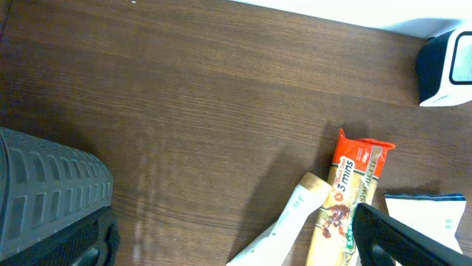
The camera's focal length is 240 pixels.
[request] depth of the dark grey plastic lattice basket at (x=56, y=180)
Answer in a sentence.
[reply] The camera sees the dark grey plastic lattice basket at (x=56, y=180) at a depth of 21.8 cm.
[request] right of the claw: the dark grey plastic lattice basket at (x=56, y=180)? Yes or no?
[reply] no
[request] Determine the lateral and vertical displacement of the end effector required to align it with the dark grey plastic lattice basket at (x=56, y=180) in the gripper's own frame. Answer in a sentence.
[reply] The sideways and vertical offset from the gripper's axis to the dark grey plastic lattice basket at (x=56, y=180) is 16.5 cm to the left and 6.2 cm down.
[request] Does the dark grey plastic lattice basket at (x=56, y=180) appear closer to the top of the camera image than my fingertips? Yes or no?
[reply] Yes.
